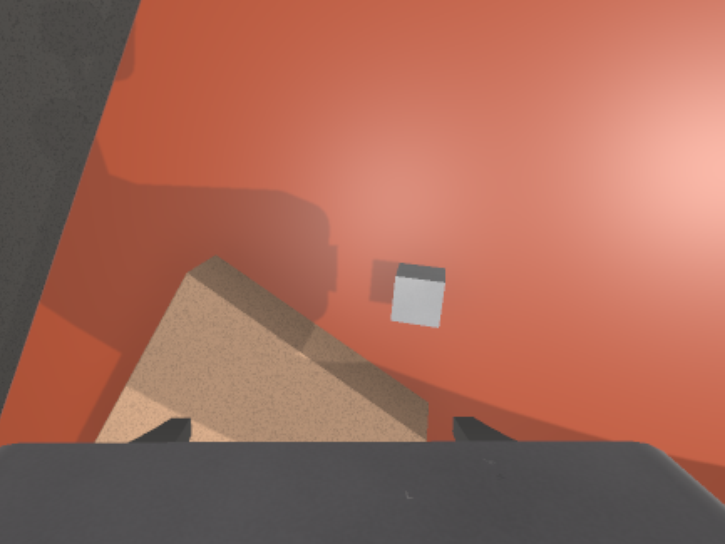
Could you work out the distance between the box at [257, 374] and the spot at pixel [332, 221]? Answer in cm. 9.0cm
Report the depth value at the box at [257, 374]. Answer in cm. 26.1cm
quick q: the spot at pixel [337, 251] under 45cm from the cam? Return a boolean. true
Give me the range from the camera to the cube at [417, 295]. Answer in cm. 24.8cm
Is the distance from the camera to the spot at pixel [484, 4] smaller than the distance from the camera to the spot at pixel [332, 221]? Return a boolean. true
